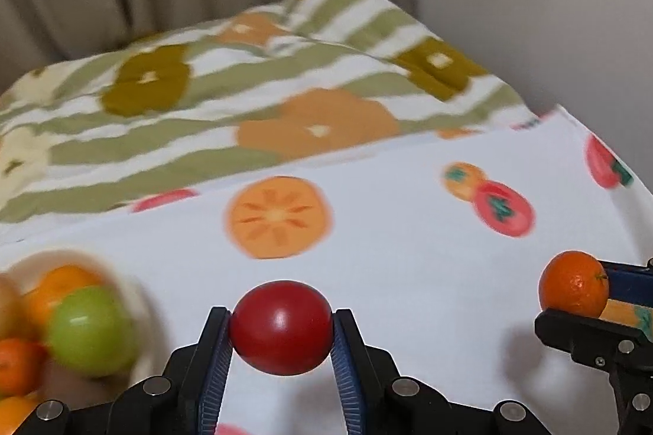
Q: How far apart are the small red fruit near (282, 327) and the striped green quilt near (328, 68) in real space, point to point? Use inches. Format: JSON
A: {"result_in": 28.0}
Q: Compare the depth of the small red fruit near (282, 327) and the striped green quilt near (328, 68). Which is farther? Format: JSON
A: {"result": "striped green quilt"}
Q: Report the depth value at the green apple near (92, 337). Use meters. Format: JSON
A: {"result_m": 0.168}
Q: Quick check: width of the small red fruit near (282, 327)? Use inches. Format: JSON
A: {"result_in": 1.3}
